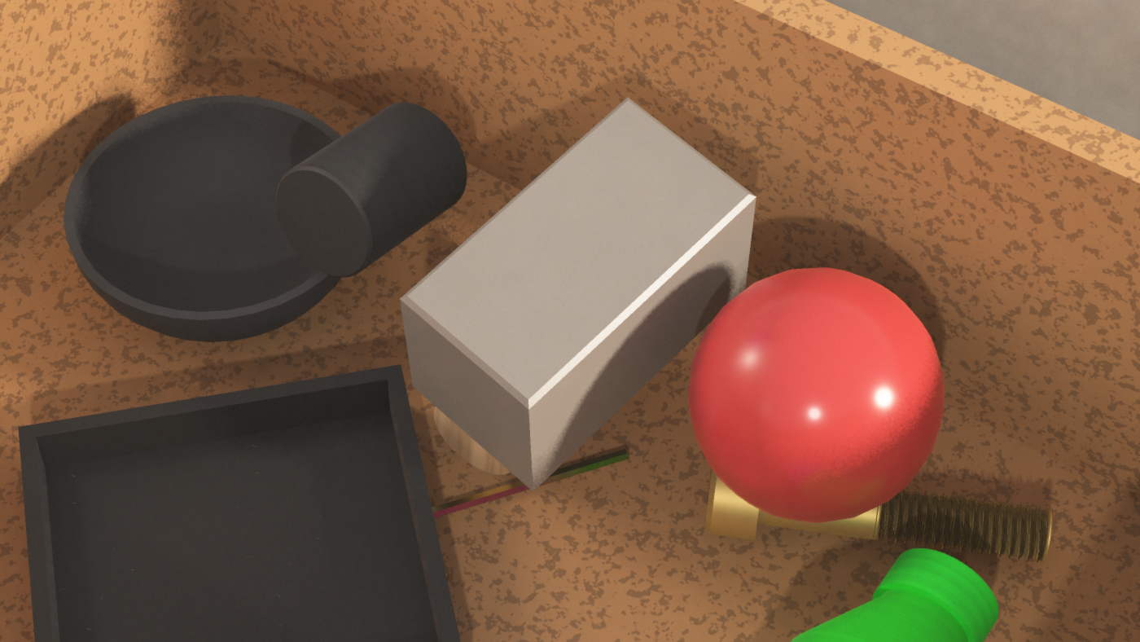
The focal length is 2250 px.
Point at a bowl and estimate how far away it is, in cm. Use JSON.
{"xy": [197, 218], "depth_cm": 69.7}
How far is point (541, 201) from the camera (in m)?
0.592
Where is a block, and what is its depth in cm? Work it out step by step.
Location: (578, 292)
Edge pixels: (445, 414), (710, 162)
Size in pixels = √((710 - 445)² + (414 - 162)²) = 366 px
Actual size ≈ 9.9 cm
Depth = focal length × actual size / size in pixels = 2250 × 9.9 / 366 = 60.9 cm
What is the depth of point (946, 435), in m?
0.652
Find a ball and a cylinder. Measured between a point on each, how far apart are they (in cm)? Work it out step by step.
Ball: pixel (816, 394), depth ≈ 55.7 cm
Cylinder: pixel (370, 189), depth ≈ 62.1 cm
Offset across the image ≈ 12.8 cm
Depth offset = 62.1 - 55.7 = 6.4 cm
Total distance = √(offset across the image² + depth offset²) = √(12.8² + 6.4²) = 14.3 cm
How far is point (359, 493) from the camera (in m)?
0.630
